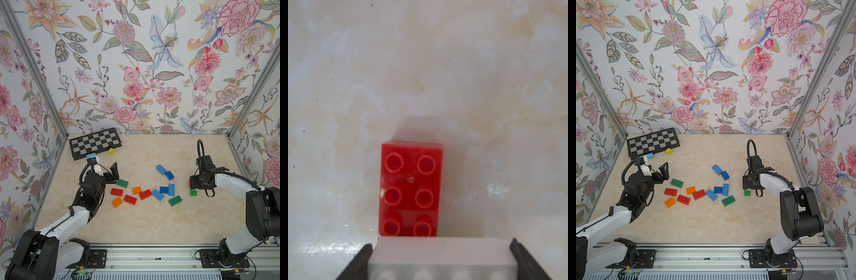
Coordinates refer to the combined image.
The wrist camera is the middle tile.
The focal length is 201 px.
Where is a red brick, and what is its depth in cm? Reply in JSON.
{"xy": [411, 189], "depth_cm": 10.2}
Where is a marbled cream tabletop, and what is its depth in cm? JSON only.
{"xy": [565, 96], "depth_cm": 12.1}
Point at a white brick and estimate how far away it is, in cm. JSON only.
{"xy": [442, 270], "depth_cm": 7.4}
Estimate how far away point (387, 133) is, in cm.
12.2
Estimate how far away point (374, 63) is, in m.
0.118
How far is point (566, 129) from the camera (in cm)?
12.3
